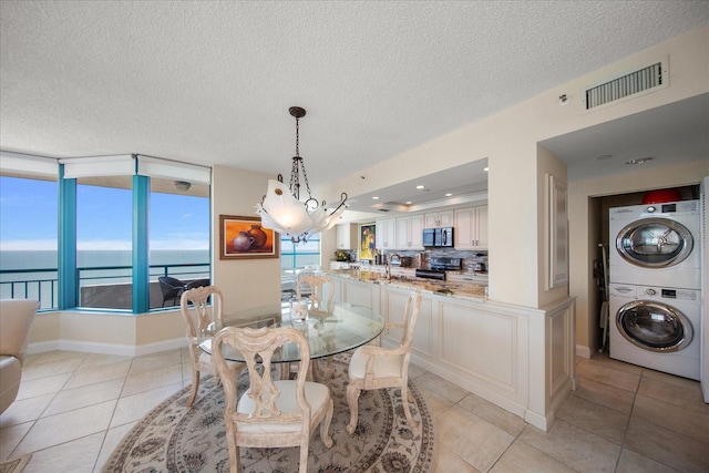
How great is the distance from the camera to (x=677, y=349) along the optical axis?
8.21 feet

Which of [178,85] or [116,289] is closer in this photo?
[178,85]

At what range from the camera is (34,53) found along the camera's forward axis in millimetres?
1434

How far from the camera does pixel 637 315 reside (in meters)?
2.78

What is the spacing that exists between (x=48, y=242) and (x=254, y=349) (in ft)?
14.6

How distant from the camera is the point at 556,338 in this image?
2.08m

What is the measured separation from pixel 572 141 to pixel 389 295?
2493mm

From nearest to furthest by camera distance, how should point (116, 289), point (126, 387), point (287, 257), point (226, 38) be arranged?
1. point (226, 38)
2. point (126, 387)
3. point (116, 289)
4. point (287, 257)

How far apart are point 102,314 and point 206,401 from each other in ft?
7.82

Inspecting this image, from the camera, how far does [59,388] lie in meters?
2.36

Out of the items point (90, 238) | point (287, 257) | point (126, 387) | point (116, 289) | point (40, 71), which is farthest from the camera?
point (287, 257)

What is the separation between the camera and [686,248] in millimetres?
2475

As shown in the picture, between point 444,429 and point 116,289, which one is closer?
point 444,429

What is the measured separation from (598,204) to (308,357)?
4.61 m

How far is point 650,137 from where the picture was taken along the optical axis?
1.83 metres

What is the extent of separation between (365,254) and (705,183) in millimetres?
5491

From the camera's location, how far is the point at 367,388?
5.91 feet

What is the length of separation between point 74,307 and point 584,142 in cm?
627

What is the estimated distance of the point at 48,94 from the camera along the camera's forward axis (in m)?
1.85

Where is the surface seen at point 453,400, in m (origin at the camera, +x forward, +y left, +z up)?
(2.21, -0.92, -1.53)

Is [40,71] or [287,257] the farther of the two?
[287,257]

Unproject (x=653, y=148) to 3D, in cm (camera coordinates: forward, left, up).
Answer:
(206, -259, 76)

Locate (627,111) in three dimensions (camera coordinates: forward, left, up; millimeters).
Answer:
(1499, -1727, 792)
